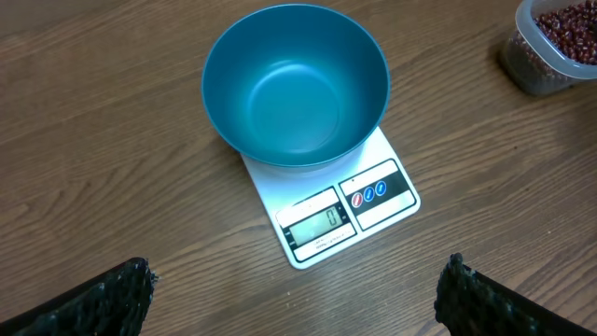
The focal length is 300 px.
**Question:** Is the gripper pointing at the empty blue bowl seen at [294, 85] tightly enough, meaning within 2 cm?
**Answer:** Yep

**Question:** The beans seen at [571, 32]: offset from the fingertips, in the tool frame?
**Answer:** Right by 30.7 cm; up by 6.1 cm; forward by 30.3 cm

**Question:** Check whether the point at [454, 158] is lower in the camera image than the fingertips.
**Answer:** Nope

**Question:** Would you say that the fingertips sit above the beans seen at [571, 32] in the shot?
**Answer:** Nope

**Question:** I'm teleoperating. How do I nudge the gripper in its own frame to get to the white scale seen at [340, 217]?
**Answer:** Right by 4.3 cm; down by 11.2 cm; forward by 19.0 cm

